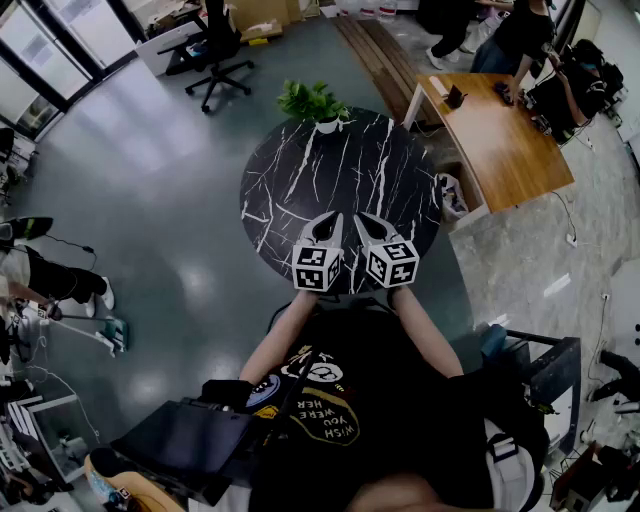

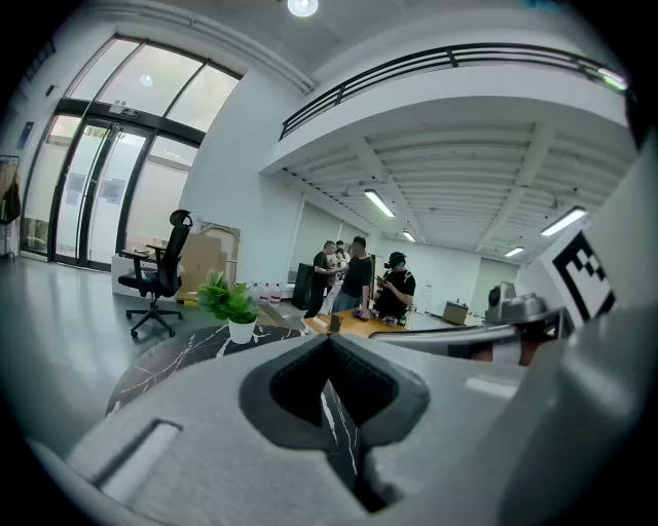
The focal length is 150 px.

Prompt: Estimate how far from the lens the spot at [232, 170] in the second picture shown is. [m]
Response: 2.26

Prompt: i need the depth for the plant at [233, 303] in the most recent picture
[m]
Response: 0.49

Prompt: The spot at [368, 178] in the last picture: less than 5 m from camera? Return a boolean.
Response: True

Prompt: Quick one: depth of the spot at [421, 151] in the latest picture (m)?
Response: 1.52

